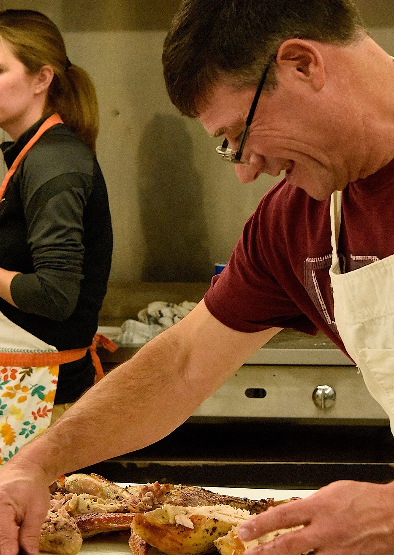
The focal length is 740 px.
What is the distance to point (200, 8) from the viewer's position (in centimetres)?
116

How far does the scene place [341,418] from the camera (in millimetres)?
2786

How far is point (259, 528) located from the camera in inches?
39.4

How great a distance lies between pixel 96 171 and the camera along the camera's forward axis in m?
2.35

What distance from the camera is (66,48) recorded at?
12.2 feet

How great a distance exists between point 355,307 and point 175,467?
4.78ft

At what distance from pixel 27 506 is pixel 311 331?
74 centimetres

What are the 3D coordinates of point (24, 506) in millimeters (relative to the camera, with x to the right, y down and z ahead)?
(-306, 407, 1308)

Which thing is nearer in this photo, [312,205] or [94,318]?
[312,205]

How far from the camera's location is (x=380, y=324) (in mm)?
1234

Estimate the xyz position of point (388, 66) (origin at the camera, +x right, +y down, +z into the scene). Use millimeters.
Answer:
(316, -349, 1213)

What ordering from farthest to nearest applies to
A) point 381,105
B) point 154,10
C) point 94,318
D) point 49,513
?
point 154,10 > point 94,318 > point 49,513 > point 381,105

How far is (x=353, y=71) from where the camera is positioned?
3.87ft

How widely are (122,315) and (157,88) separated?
1.15m

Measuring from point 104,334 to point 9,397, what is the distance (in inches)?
33.8

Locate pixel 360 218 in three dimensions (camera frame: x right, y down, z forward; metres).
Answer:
(0.29, -0.10, 1.29)

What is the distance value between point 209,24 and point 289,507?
73 centimetres

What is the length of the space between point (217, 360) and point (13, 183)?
40.5 inches

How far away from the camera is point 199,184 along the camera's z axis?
3738 mm

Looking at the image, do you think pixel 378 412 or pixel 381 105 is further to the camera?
pixel 378 412

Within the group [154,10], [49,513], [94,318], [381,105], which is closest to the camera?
[381,105]

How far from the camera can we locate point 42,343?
233 cm
